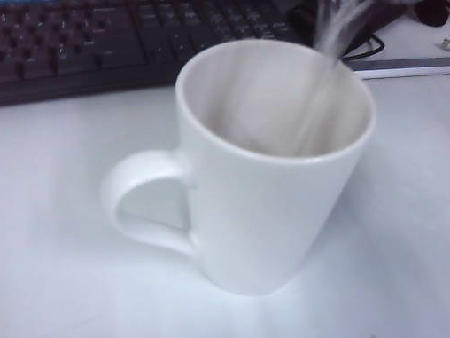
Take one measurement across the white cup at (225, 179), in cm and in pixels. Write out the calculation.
Physical size ≈ 12.3 cm
Edge pixels: (185, 254), (300, 45)
Apparent size = sqrt((300 - 185)^2 + (254 - 45)^2) = 239 px
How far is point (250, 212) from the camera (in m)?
0.173
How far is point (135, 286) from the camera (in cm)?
23.9
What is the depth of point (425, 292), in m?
0.262
